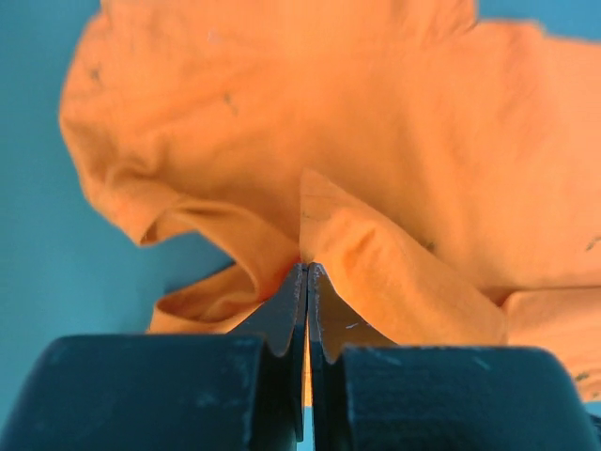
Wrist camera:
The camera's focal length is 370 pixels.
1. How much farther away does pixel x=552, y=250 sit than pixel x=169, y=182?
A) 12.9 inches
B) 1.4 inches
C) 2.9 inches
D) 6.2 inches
C)
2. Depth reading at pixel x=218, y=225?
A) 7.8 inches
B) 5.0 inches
A)
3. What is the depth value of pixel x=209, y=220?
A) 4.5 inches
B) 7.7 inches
B)
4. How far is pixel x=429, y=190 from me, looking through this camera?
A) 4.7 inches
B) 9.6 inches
B)
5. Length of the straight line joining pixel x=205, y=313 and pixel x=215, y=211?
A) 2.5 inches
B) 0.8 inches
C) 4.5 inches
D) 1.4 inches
A)
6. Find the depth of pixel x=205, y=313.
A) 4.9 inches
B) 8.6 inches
B)
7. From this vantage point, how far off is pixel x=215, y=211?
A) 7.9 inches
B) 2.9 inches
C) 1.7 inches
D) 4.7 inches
A)
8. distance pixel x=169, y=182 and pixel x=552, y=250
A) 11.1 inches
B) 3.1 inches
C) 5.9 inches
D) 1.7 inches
A)
